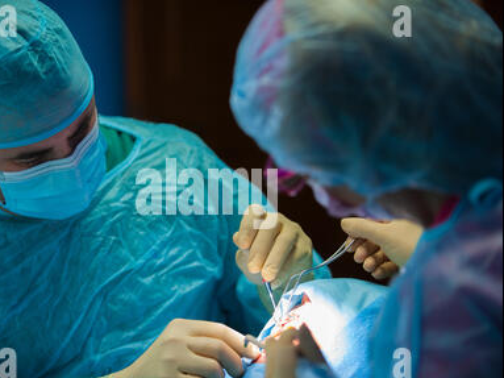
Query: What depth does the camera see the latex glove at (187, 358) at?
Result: Roughly 88.1 centimeters from the viewpoint.
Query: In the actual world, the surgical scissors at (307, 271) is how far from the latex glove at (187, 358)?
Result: Best guess: 20.4 centimeters.
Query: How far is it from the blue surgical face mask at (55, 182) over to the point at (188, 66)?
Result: Approximately 47.2 centimeters.
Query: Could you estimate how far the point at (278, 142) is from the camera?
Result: 72.1 centimeters, roughly.
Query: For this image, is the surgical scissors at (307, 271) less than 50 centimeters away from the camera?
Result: No.
